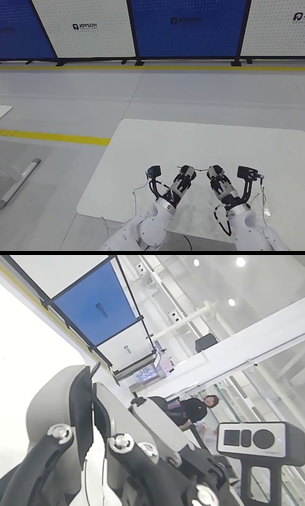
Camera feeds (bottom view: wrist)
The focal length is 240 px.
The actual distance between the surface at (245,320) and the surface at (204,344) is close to 84 cm.
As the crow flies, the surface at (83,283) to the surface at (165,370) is 267 cm.
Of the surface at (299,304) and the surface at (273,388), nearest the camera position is the surface at (299,304).
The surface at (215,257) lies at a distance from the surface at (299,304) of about 200 cm.
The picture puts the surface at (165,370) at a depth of 484 cm.
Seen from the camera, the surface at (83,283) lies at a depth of 256 cm.
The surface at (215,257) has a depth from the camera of 474 cm.
